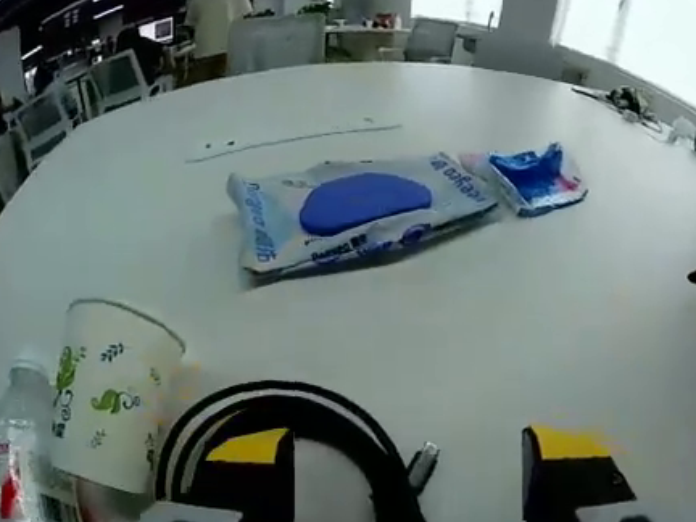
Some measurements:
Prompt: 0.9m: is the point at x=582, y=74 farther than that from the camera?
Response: yes

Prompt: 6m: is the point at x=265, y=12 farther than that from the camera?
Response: no

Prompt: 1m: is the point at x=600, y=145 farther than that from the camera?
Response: no

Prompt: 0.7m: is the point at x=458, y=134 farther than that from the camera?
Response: no

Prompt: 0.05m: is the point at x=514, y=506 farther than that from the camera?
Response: yes

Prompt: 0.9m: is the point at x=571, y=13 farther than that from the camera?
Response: yes

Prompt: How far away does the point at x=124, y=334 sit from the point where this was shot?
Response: 0.125m

